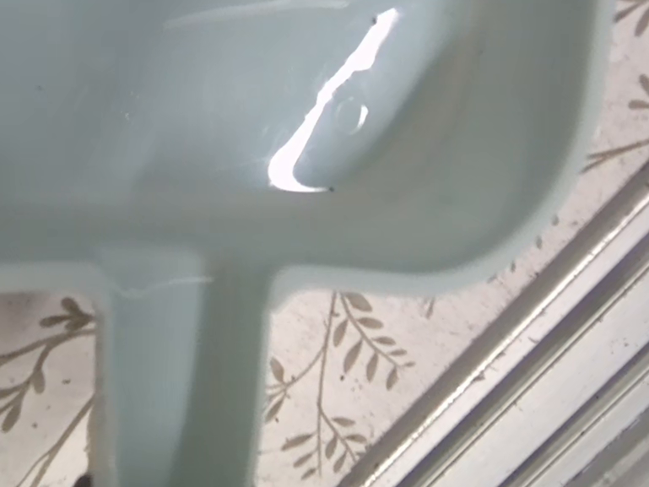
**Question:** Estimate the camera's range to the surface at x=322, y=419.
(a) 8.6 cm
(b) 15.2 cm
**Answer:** (b) 15.2 cm

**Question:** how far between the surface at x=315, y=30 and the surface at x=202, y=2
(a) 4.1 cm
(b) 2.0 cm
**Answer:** (b) 2.0 cm

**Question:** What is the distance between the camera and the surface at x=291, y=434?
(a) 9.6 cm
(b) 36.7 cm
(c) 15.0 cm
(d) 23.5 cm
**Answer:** (c) 15.0 cm

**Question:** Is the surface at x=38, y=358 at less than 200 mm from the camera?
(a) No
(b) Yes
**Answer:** (b) Yes

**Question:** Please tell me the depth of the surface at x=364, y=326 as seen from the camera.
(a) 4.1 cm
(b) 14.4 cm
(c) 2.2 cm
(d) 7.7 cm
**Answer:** (b) 14.4 cm

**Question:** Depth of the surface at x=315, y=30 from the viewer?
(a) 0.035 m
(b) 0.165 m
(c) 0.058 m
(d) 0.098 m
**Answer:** (d) 0.098 m

